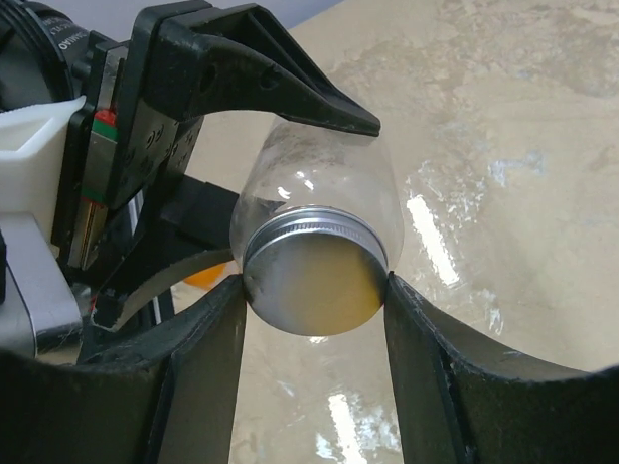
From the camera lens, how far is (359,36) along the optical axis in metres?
0.55

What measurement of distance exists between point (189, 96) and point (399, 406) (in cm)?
10.6

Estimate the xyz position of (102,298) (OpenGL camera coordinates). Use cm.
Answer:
(-7.6, -2.4, -14.6)

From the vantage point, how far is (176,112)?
10.6 cm

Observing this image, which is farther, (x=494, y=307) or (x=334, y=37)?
(x=334, y=37)

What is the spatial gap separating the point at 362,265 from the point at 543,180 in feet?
1.17

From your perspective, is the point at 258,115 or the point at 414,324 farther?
the point at 258,115

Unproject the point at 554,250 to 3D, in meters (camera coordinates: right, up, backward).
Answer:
(0.240, -0.018, -0.378)

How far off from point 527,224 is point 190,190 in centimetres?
33.8

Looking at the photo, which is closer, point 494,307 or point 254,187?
point 254,187

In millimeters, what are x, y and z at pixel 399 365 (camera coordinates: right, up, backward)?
(27, -40, -118)

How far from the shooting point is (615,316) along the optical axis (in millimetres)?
344

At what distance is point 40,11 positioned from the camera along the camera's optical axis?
136mm

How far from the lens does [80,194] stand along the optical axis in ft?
0.41

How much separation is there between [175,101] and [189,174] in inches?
19.01

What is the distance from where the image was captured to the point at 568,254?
373mm

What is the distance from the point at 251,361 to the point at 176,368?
396 millimetres

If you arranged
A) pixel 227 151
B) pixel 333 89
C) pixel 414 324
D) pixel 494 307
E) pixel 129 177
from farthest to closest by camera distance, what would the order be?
pixel 227 151
pixel 494 307
pixel 333 89
pixel 129 177
pixel 414 324

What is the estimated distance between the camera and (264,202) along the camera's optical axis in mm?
146

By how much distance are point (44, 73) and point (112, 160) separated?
0.04 meters

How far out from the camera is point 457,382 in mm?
71

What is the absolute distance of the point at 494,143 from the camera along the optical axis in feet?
1.42

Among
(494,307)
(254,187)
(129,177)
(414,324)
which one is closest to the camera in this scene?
(414,324)
